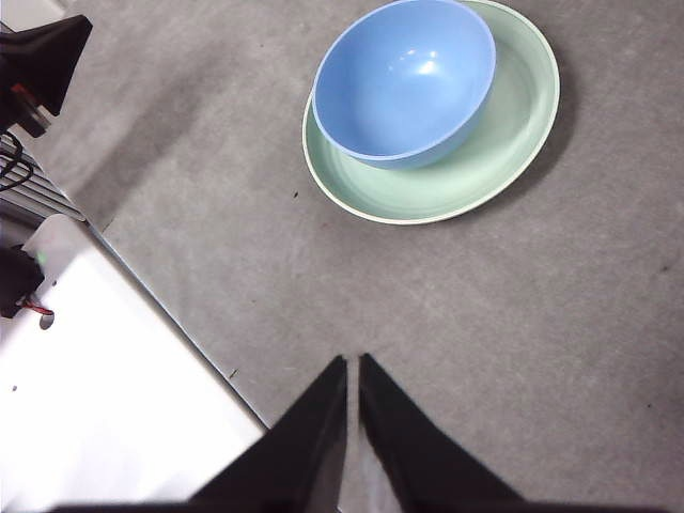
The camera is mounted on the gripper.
<question>Estimate the camera's range to the plate at pixel (502, 139). I need it in cm.</question>
<answer>About 36.3 centimeters</answer>
<question>Which one is closer up, the point at (18, 387) or the point at (169, 494)?</question>
<answer>The point at (169, 494)</answer>
<question>Give me the range from the camera to the bowl at pixel (405, 80). I need it in cm.</question>
<answer>About 40.1 centimeters</answer>
<question>Estimate the camera's range to the point at (581, 88). I need it in cm.</question>
<answer>About 35.9 centimeters</answer>
<question>Is it the point at (603, 453) or the point at (123, 222) that's farther from the camera?</question>
<answer>The point at (123, 222)</answer>
<question>Camera distance of the point at (435, 73), in cm?</question>
<answer>About 39.3 centimeters</answer>
<question>How far is the point at (521, 244) from where the picture was taken, in cm?</question>
<answer>About 33.8 centimeters</answer>
